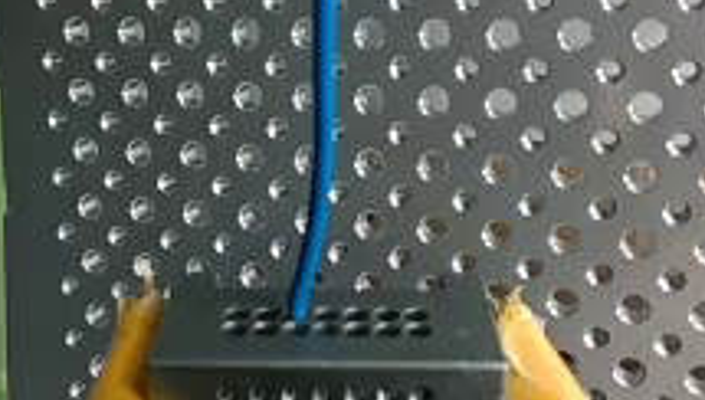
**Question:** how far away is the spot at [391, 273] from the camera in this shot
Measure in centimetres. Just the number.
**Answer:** 31

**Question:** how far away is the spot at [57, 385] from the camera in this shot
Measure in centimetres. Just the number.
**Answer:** 36

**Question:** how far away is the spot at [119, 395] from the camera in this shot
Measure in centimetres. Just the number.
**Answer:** 12

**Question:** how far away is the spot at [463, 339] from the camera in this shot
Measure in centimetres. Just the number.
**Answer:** 11

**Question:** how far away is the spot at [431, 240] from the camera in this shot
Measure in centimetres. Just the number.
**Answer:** 31

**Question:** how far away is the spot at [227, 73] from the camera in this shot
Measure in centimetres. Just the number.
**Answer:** 31

